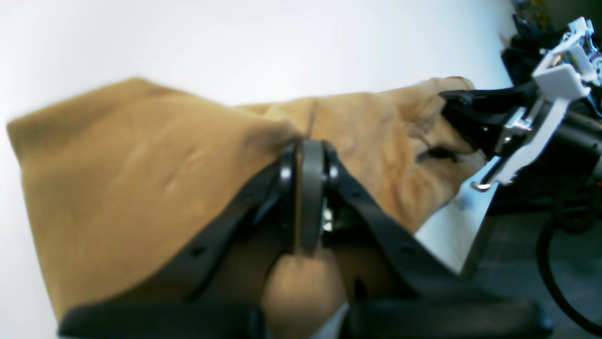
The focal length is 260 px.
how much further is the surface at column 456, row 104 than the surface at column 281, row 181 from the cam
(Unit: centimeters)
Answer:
17.2 cm
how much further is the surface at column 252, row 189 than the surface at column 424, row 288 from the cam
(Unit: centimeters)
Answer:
4.0 cm
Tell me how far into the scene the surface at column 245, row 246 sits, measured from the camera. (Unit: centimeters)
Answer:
7.8 cm
